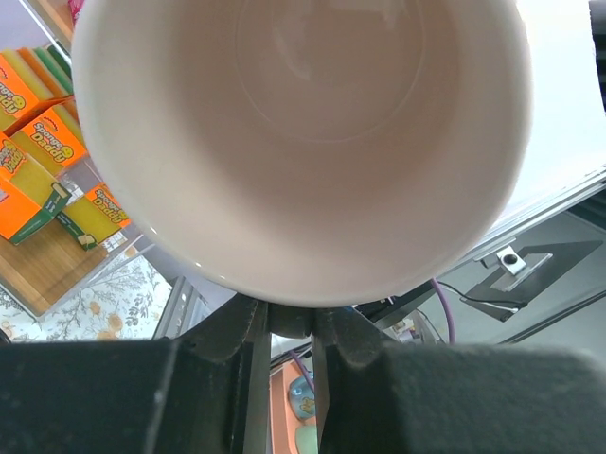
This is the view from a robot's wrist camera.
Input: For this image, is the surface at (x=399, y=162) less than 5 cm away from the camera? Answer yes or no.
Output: no
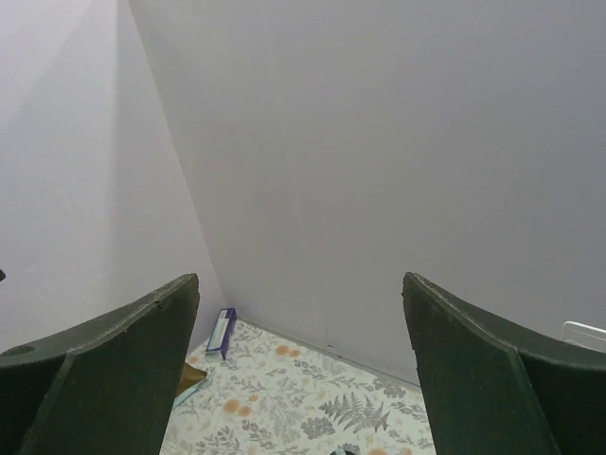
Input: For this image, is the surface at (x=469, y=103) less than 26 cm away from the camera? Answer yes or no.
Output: no
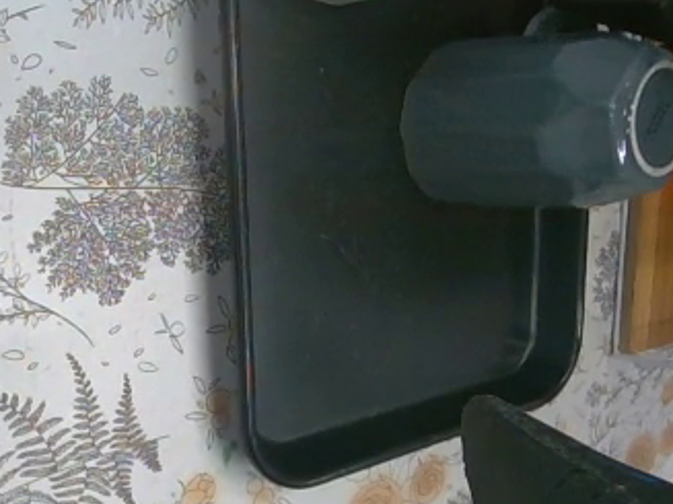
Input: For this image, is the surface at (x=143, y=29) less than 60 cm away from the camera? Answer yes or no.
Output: yes
